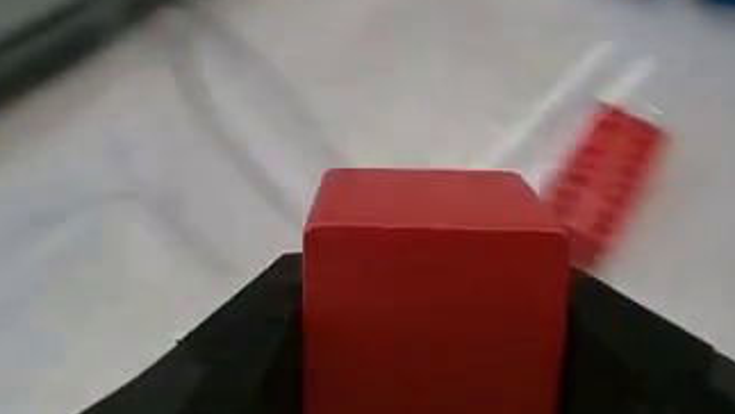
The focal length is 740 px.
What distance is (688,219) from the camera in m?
0.299

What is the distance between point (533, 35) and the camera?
0.350 metres

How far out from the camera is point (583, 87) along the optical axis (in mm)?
335

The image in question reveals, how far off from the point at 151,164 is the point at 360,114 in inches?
3.52

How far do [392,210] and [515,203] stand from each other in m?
0.017

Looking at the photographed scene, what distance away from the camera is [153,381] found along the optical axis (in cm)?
6.9

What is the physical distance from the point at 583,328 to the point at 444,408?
0.063 feet

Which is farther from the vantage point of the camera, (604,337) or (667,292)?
(667,292)

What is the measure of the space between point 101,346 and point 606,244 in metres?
0.179

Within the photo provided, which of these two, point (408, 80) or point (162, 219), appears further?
point (408, 80)

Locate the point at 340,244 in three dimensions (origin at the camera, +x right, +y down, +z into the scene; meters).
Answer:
(-0.003, 0.004, 0.084)

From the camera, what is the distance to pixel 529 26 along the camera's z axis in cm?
35.4

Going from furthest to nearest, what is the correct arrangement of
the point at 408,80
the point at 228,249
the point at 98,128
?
the point at 408,80 > the point at 98,128 > the point at 228,249

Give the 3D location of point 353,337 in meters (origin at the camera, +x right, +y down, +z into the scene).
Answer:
(-0.002, 0.015, 0.087)

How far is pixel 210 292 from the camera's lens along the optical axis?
26.1cm

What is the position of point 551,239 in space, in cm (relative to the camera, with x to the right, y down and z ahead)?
(2.1, 0.4, 8.5)

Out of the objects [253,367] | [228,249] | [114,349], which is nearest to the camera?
[253,367]

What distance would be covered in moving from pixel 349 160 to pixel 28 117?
0.441 feet

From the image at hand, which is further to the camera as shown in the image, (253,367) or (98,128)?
(98,128)

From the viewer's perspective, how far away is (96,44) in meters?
0.320

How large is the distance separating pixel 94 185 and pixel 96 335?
6.3 cm

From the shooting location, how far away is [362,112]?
31.4 centimetres

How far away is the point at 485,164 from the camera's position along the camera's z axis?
30.5 centimetres
